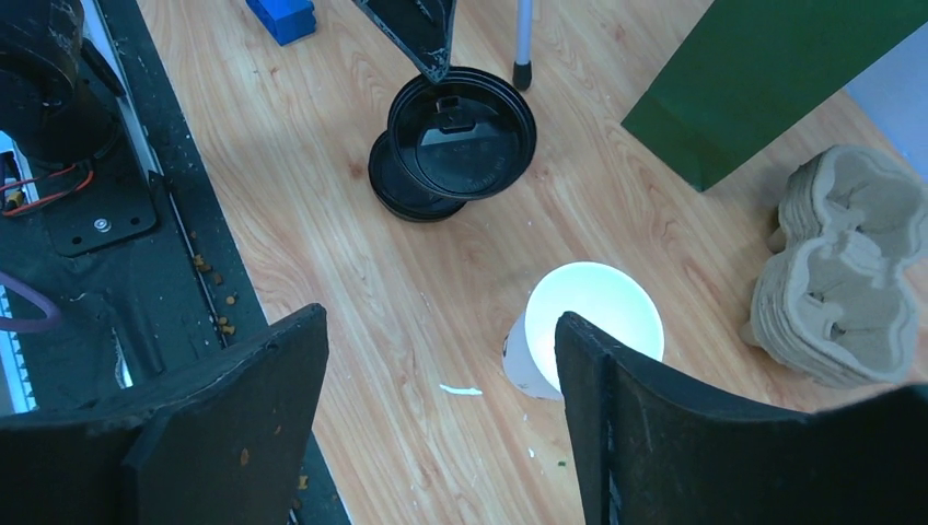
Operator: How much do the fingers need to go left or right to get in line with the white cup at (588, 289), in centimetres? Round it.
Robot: 9 right
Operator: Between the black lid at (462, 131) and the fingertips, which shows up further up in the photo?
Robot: the black lid at (462, 131)
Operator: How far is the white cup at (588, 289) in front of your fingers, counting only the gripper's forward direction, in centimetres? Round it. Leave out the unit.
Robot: 9
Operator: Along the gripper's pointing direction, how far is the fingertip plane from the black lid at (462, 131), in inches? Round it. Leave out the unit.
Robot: 7
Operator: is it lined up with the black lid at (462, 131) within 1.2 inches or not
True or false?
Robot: false
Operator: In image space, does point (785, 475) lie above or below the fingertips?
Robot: below
